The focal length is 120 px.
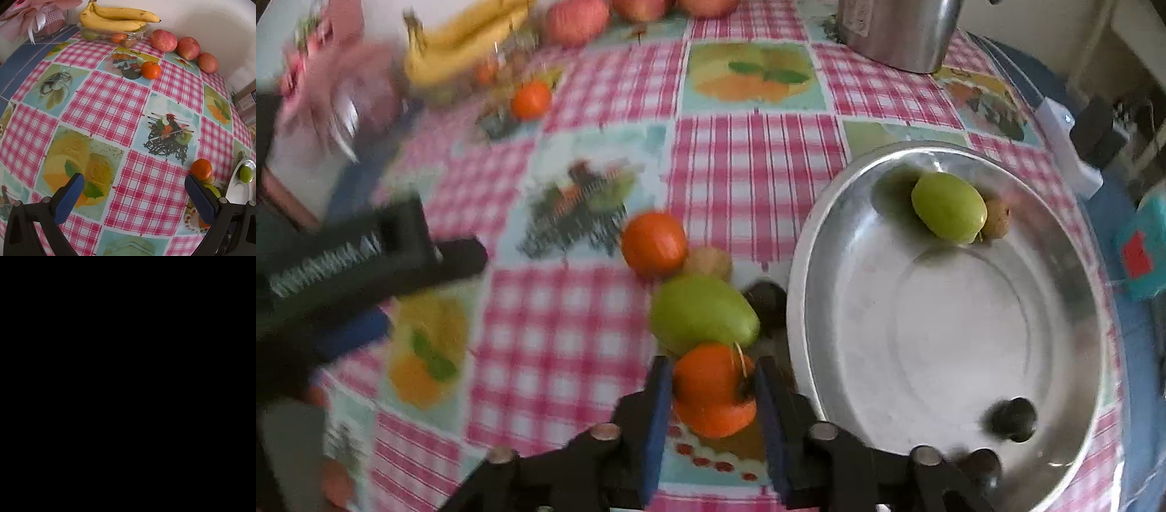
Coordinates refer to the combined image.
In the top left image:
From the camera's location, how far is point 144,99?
213 mm

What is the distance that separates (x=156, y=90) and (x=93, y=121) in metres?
0.132

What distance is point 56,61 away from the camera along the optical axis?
0.221m

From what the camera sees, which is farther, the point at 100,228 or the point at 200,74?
the point at 200,74

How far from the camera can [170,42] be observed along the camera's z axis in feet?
0.814

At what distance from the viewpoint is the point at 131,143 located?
18.0 centimetres

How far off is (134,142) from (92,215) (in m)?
0.126

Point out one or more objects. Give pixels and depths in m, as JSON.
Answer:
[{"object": "lone tangerine", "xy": [150, 70], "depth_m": 0.208}]

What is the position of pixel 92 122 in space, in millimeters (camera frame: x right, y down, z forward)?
(-54, -10, 183)

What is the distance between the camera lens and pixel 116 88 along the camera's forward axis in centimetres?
21.3

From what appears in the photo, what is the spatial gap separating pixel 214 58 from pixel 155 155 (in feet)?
1.124

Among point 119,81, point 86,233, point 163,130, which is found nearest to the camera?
point 86,233

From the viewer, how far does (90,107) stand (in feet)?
0.628

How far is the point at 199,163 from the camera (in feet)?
0.522

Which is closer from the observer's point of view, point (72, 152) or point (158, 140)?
point (72, 152)

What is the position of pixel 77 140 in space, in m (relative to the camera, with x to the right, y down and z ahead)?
(-0.075, 0.017, 0.169)

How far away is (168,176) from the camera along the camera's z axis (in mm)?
170

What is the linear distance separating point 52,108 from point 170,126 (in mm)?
208
